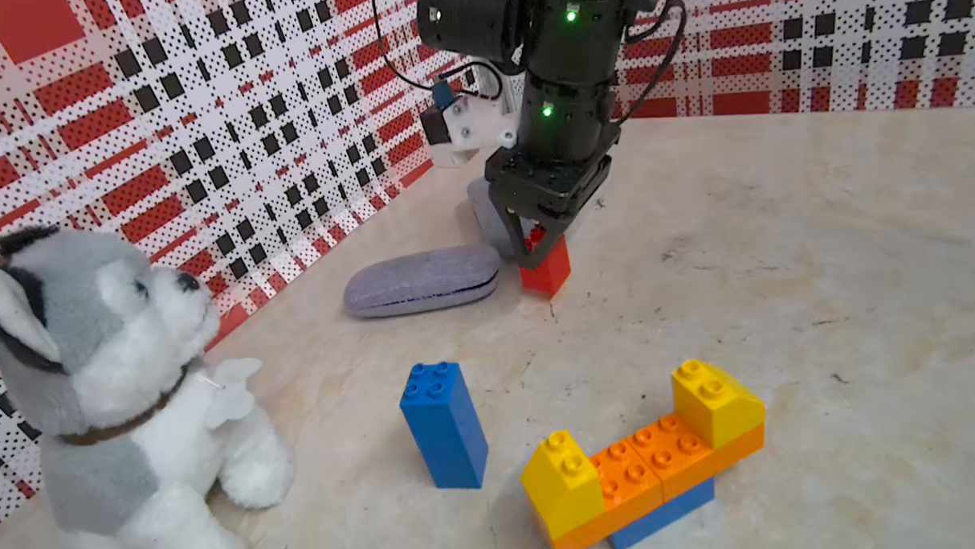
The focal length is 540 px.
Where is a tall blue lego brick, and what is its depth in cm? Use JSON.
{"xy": [434, 405], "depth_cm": 31.8}
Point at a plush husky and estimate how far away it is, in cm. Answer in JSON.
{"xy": [103, 328], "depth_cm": 28.7}
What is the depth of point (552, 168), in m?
0.382
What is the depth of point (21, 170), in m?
0.488
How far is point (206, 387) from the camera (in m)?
0.355
